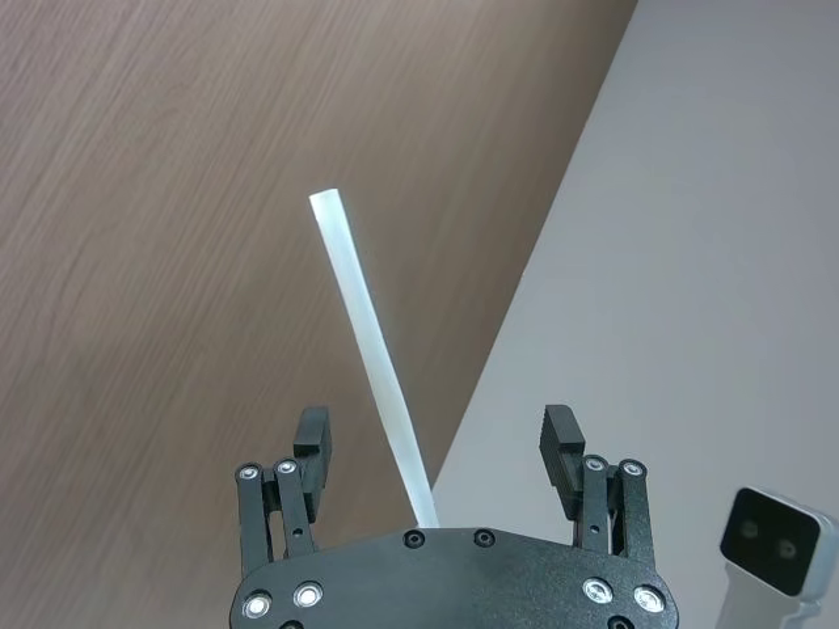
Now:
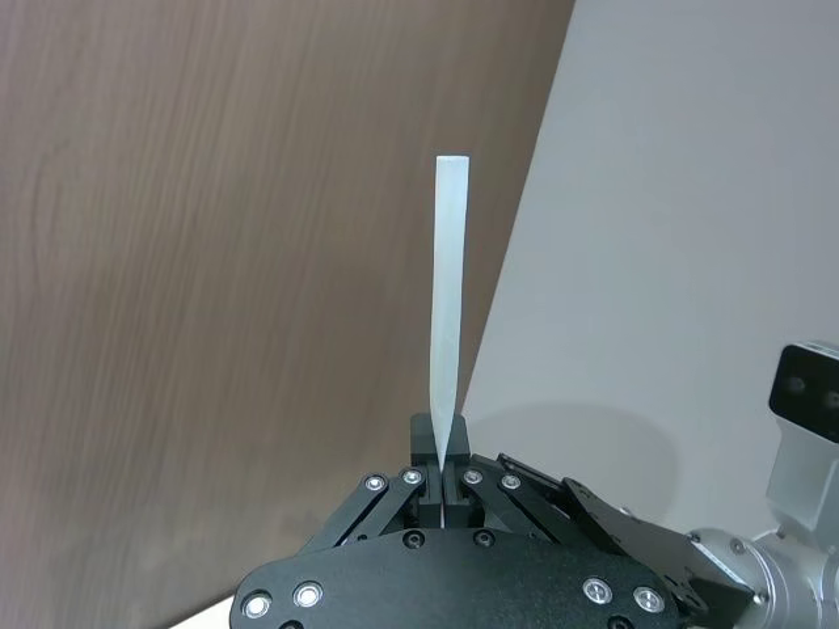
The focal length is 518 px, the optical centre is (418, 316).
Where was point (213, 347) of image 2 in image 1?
[191, 435]
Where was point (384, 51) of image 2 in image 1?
[404, 187]
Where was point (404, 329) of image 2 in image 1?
[374, 441]
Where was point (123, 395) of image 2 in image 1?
[92, 473]
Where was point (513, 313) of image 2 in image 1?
[478, 439]
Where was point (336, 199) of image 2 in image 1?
[337, 309]
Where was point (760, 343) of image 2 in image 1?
[712, 504]
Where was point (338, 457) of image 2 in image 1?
hidden
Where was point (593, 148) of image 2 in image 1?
[570, 295]
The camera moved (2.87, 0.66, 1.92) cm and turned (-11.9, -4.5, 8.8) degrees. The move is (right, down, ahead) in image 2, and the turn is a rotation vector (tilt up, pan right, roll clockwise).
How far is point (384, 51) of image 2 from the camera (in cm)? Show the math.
In image 1: (404, 187)
Lens distortion: small
Corrected for the turn = (404, 187) rotated by (11.9, 4.5, -8.8) degrees = (415, 66)
Parallax in x = 415 - 384 = 31 px
Pixels from centre = 415 - 418 = -3 px
Depth = (focal length × move right - pixels from centre × move ahead) / parallax = (518 × 2.87 - (-3) × 1.92) / 31 = (1486.66 - (-5.76)) / 31 = 1492.42 / 31 = 48.1 cm
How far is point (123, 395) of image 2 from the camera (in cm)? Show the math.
In image 1: (92, 473)
Lens distortion: small
Corrected for the turn = (92, 473) rotated by (11.9, 4.5, -8.8) degrees = (177, 398)
Parallax in x = 177 - 123 = 54 px
Pixels from centre = 177 - 418 = -241 px
Depth = (focal length × move right - pixels from centre × move ahead) / parallax = (518 × 2.87 - (-241) × 1.92) / 54 = (1486.66 - (-462.72)) / 54 = 1949.38 / 54 = 36.1 cm
